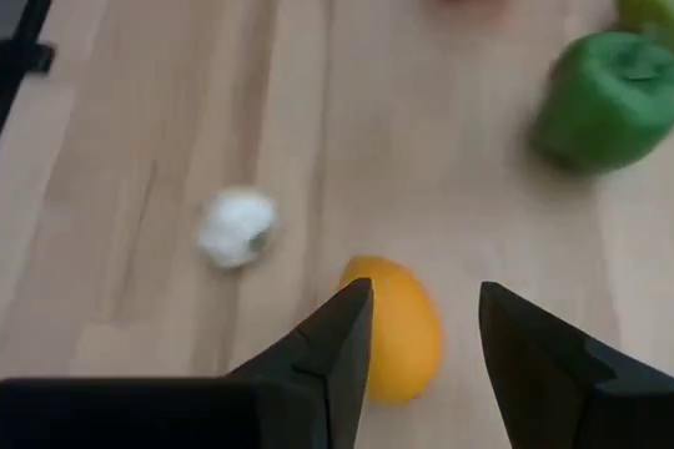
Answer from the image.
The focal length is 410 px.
- I need to know whether the garlic at pixel (237, 223) is less than 7 cm from the hand's fingertips. Yes or no?
- no
- What's the offset between my fingertips and the orange, per axis of my own frame? Tell me briefly.
- 0.4 cm to the left, 5.9 cm down and 7.2 cm forward to reach the orange.
